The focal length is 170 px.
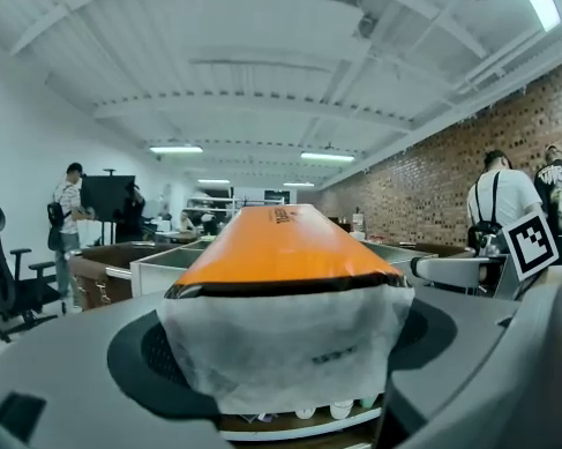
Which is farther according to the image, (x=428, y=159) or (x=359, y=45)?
(x=428, y=159)

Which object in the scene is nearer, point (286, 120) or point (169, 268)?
point (169, 268)

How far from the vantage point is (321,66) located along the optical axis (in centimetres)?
120.9

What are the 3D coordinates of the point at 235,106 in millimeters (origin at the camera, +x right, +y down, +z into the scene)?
(-668, -1638, 2081)

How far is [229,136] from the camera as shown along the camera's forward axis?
3.472 metres

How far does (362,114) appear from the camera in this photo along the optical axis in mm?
2275

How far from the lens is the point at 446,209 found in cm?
198.1

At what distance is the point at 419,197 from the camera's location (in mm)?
2482

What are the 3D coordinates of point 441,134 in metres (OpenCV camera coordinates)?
(2.536, -1.327, 1.858)

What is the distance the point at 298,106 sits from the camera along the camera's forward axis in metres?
2.165

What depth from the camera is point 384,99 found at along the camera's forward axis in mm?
1890

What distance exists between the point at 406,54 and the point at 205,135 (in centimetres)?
379.4

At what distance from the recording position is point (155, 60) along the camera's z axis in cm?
121.8

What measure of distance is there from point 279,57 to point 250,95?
1077mm

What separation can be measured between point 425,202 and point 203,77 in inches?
151.33

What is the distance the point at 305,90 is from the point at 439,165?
2.389m

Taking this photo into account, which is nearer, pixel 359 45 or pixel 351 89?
pixel 359 45

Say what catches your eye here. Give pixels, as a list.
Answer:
- packet (272, 248)
